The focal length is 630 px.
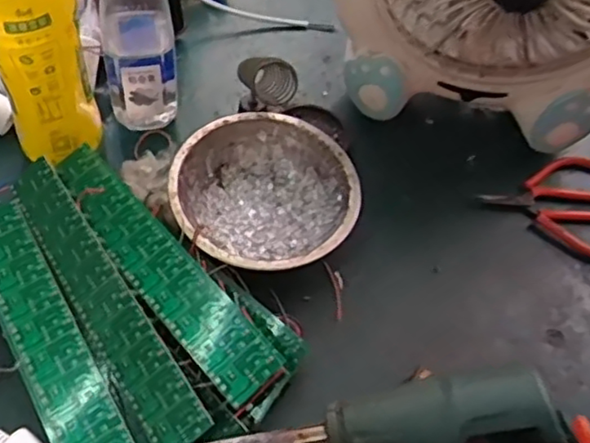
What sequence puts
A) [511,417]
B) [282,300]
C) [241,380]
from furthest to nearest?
[282,300], [241,380], [511,417]

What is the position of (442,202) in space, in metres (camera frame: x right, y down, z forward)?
(0.109, -0.018, 0.502)

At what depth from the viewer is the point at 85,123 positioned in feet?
1.476

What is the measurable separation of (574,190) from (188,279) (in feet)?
1.009

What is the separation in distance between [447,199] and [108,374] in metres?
0.281

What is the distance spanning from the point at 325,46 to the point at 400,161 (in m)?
0.139

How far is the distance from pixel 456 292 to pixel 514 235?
6.8 cm

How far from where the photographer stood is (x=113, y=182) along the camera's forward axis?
417 millimetres

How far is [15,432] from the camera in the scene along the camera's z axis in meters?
0.346

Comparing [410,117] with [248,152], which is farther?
[410,117]

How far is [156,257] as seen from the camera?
396 mm

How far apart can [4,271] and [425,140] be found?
332 mm

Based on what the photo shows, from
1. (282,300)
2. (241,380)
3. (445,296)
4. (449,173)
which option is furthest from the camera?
(449,173)

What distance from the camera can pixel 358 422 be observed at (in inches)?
10.93

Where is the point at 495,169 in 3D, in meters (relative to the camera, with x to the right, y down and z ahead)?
(0.152, -0.044, 0.517)

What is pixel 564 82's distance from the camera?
0.494 meters

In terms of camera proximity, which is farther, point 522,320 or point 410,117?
point 410,117

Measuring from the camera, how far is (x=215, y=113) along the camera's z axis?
0.512 meters

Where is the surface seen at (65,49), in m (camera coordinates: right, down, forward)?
(-0.151, -0.113, 0.388)

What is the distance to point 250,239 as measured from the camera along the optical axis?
1.484 ft

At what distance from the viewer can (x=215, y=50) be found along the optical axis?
55.4 centimetres

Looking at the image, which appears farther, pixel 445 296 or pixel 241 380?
pixel 445 296

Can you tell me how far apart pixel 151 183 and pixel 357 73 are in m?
0.182
